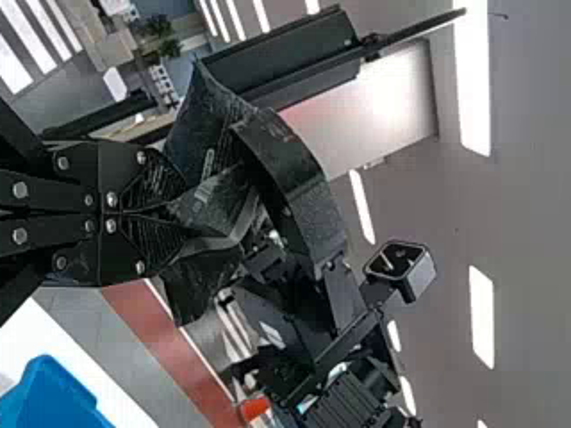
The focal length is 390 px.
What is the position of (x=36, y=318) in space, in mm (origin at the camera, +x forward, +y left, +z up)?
(607, 377, -159)

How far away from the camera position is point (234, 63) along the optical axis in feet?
5.37

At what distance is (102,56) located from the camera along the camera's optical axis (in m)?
6.09

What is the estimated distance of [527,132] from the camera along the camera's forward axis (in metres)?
2.03

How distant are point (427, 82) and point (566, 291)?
5.324ft

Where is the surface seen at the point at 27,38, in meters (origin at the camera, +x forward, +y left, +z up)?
(3.503, 2.258, 1.549)

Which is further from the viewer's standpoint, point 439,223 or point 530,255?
point 439,223

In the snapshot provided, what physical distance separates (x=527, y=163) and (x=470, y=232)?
0.94 m

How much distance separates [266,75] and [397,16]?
166.8 centimetres

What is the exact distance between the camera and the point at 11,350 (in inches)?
20.97

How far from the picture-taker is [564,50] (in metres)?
1.64

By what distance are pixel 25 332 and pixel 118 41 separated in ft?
21.72

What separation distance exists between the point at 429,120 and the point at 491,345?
6.672ft

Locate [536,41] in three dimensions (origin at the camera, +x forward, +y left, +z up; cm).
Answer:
(175.8, -120.1, 82.7)

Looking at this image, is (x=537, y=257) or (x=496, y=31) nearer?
(x=496, y=31)

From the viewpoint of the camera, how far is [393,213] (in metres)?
4.20

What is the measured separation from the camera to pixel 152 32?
36.679ft

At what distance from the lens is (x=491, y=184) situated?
8.177 feet

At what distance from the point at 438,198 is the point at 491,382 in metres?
1.88

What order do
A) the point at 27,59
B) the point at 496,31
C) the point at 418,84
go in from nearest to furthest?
the point at 496,31, the point at 418,84, the point at 27,59

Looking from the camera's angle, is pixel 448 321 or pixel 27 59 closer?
pixel 27 59

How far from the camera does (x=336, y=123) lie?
2.62m

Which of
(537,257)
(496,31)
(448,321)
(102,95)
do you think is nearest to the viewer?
(496,31)
